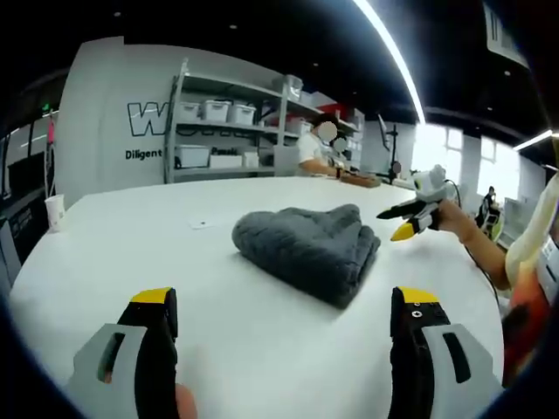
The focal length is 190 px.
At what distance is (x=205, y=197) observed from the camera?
595 mm

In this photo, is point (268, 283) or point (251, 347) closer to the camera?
point (251, 347)

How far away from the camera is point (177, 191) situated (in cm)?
65.9

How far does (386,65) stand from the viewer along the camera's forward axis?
220.5 centimetres

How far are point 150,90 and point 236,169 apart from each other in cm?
171.2

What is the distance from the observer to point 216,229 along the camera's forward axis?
14.24 inches

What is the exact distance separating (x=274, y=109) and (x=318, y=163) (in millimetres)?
2044

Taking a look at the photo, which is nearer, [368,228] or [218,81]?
[368,228]

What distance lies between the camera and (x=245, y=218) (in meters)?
0.275

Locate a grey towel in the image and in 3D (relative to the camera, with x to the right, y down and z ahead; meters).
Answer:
[307,251], at (0.028, 0.050, 0.215)

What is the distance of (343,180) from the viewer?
4.507 feet

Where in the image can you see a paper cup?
[54, 212]

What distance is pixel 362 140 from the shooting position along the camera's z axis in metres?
5.123

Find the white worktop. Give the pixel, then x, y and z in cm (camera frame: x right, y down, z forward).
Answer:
[130, 252], at (-25.3, 7.2, 22.3)

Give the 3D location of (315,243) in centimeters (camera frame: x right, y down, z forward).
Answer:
(4.1, 4.3, 23.0)

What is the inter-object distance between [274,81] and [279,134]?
115.3 cm

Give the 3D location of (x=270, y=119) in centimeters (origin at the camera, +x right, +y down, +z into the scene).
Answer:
(-22.9, -160.5, 301.4)

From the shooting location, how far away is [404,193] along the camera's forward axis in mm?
1245

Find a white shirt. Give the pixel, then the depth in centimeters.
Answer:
(311, 149), 160.5 centimeters

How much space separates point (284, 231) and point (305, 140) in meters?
1.538
